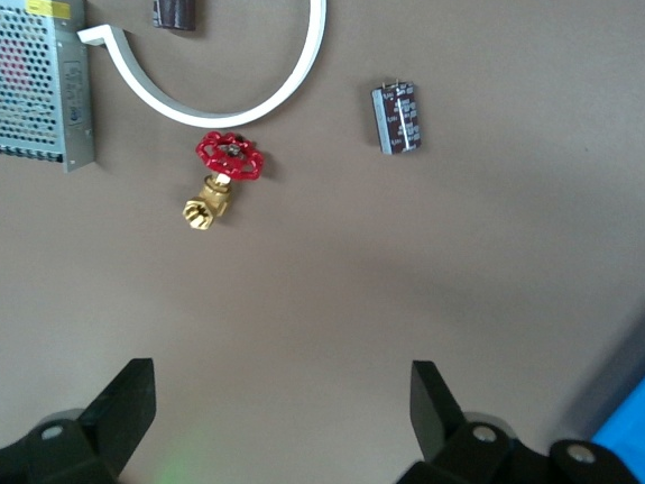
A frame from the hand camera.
Q: If a plan requires the red handwheel at 229,154 to be left of the gripper in the camera view, is that requirement met?
A: Yes.
Q: In an unaltered print of this photo, which half, left or right, should you tell a friend to check for the part of the perforated metal box at 15,79?
A: Left.
